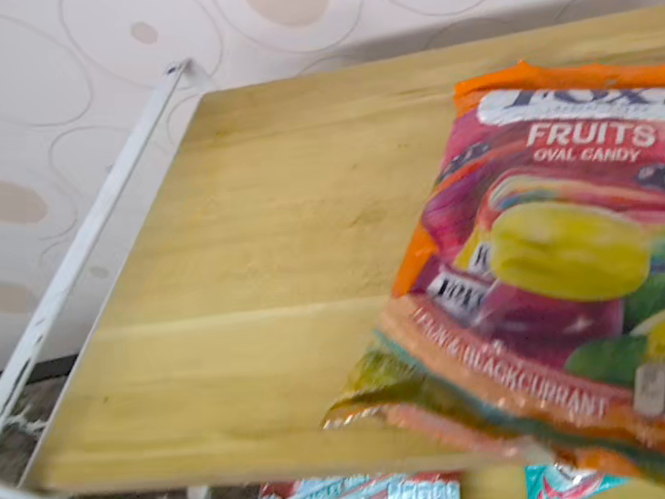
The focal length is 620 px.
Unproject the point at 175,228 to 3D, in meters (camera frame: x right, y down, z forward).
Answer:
(-0.068, -0.011, 0.326)

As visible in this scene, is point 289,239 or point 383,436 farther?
point 289,239

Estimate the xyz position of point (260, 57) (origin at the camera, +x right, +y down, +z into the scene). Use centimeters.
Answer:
(-5.1, -14.1, 50.3)

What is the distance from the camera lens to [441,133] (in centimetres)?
28.0

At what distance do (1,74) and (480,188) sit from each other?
462mm

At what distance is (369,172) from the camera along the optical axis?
11.32 inches

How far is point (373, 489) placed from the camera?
1.201ft

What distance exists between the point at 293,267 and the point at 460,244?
3.77 inches

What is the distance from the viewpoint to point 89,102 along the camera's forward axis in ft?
1.855

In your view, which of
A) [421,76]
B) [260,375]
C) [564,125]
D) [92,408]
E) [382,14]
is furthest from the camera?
[382,14]

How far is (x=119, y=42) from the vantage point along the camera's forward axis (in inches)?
20.14

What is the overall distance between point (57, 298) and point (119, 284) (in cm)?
3.2

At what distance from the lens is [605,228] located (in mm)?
170

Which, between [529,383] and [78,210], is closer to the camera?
[529,383]

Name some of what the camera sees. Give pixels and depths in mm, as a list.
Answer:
- orange-red packet (594, 259): 167 mm

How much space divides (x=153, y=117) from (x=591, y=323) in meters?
0.253

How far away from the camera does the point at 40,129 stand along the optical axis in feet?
1.948

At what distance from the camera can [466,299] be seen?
0.616ft
